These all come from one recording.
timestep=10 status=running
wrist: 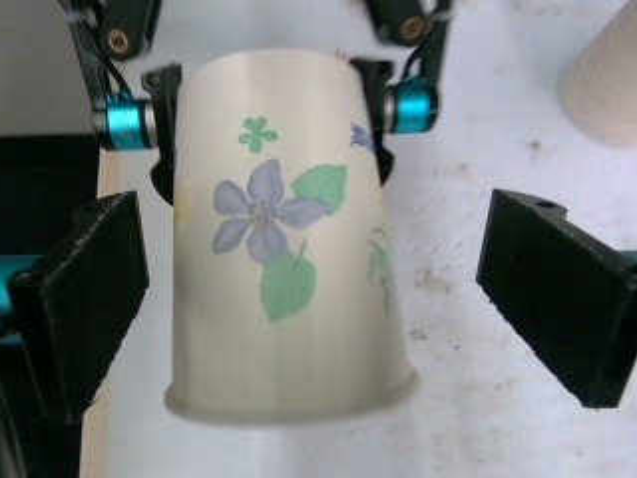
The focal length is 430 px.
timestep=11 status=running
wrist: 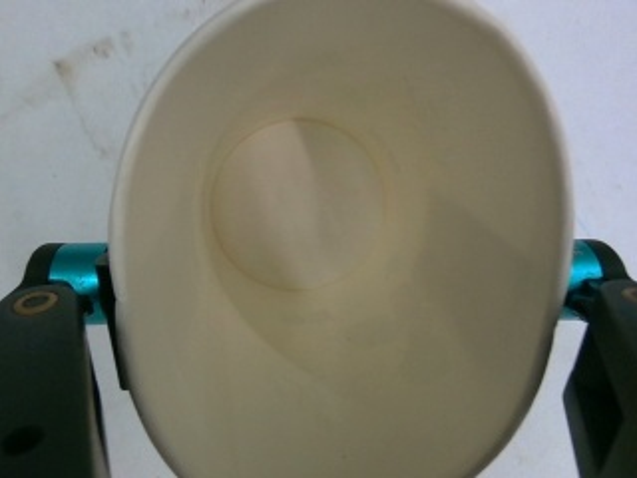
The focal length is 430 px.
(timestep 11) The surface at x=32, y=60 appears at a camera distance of 15.2 cm.
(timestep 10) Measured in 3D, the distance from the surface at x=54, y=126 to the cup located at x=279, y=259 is 95.1 cm.
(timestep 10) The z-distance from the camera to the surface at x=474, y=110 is 28.7 cm.
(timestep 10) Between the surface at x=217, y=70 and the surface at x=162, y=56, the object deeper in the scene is the surface at x=162, y=56.
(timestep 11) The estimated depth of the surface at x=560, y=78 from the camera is 18.2 cm.
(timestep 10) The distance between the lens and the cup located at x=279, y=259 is 8.7 cm.
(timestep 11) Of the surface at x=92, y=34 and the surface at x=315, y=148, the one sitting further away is the surface at x=92, y=34.
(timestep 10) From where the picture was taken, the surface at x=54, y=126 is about 83.9 cm away.
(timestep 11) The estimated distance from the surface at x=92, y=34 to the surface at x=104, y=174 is 5.3 cm.
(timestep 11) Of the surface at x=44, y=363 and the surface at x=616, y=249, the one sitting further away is the surface at x=616, y=249.
